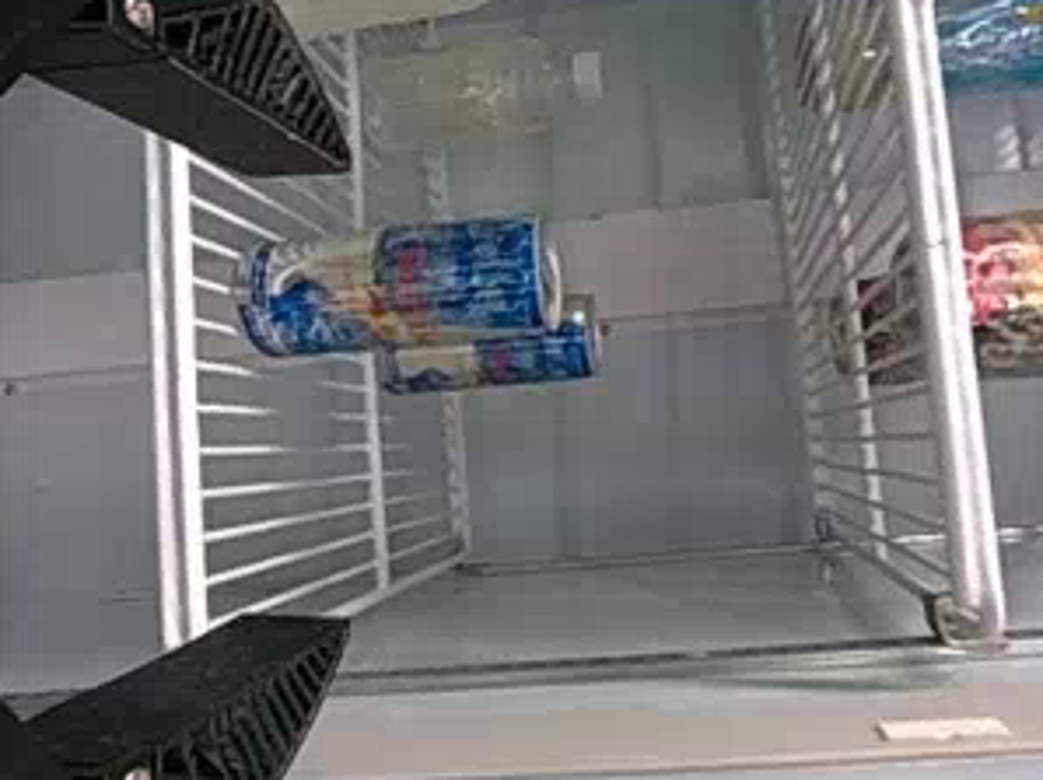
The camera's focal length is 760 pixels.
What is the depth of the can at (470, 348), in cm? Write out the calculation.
Real size: about 12.8 cm
Endpoints: (387, 358), (599, 335)
Size in the image = sqrt((599 - 387)^2 + (358 - 335)^2) = 213 px
Distance = focal length * real size / size in the image = 760 * 12.8 / 213 = 45.7 cm
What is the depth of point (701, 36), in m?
0.632
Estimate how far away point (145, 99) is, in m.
0.131
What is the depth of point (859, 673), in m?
0.275
